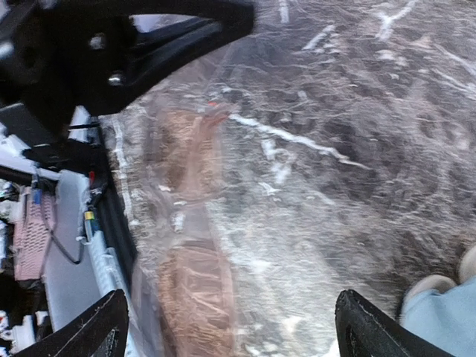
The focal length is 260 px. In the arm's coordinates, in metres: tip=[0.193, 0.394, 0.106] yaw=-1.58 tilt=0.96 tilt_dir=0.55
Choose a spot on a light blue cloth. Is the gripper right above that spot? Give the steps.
Light blue cloth: at (427, 320)
Going straight down, the gripper lands at: (312, 285)
Gap right in the image ≈ 0.078 m
Gap up in the image ≈ -0.023 m
Image right, in the arm's axes = (cos(yaw), sin(yaw)) = (cos(-1.58), sin(-1.58)) = (-0.009, -1.000)
Image up, in the arm's axes = (-sin(yaw), cos(yaw)) = (1.000, -0.009)
Move = gap right * image right + gap up * image up = 0.078 * (-0.009, -1.000) + (-0.023) * (1.000, -0.009) = (-0.024, -0.078) m
New position = tip + move = (0.193, 0.394) + (-0.024, -0.078) = (0.169, 0.316) m
Distance to move = sqrt((-0.024)^2 + (-0.078)^2) = 0.082 m
Lined up (within 0.02 m)? 0.082 >= 0.02, so no
